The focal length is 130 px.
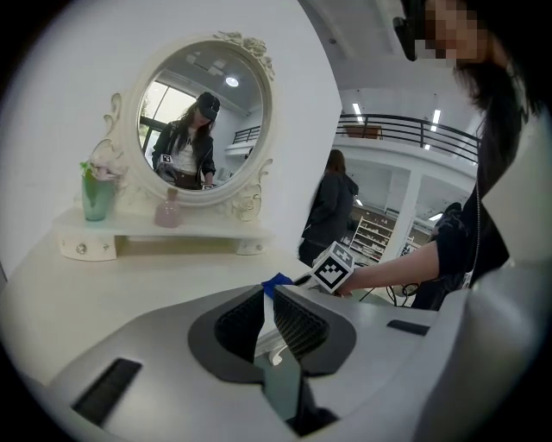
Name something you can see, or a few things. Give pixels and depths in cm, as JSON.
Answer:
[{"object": "blue cloth", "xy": [277, 280], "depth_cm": 34.3}]

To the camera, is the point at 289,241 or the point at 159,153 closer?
the point at 159,153

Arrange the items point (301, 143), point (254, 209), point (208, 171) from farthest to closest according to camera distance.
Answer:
point (301, 143)
point (254, 209)
point (208, 171)

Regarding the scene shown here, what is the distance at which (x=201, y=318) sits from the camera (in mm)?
54

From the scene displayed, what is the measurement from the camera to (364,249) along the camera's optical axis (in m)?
5.247

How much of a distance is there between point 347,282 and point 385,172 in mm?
3534

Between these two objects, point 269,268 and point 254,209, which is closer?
point 269,268

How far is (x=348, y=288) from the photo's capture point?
24.9cm

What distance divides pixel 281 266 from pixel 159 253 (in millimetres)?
443

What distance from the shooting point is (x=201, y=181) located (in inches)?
16.55

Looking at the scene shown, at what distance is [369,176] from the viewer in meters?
3.256

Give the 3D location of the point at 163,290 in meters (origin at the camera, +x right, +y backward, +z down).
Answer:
(-0.245, -0.215, 0.157)

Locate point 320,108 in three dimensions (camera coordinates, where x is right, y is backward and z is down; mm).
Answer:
(307, -678, -738)

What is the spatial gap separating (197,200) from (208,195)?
0.041 m

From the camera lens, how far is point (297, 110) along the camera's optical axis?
55.8cm

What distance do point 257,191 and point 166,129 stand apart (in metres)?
0.417

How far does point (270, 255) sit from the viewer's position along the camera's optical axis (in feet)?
1.895

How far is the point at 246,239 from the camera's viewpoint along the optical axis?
48.3cm
